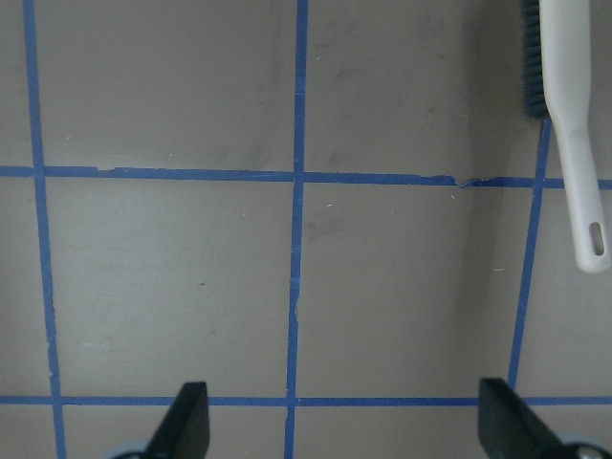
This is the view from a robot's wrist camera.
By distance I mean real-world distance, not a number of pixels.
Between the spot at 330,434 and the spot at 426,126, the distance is 341mm.
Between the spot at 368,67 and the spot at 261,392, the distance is 346mm.
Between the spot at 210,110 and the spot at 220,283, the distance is 169mm.
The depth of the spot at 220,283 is 445mm.
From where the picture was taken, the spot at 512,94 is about 419mm away.
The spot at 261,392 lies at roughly 470mm from the camera.
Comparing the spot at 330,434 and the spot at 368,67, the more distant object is the spot at 330,434.
